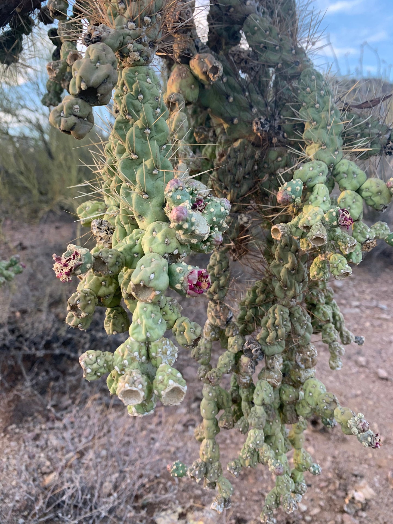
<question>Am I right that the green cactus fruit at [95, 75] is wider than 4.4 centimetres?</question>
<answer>no</answer>
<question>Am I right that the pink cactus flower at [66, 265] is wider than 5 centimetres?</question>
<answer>no</answer>
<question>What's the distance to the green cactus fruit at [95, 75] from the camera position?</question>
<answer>approx. 28.8 centimetres</answer>
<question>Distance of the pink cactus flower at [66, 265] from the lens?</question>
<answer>approx. 29.7 centimetres</answer>
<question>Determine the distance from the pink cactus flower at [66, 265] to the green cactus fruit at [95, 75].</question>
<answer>approx. 12.4 centimetres</answer>
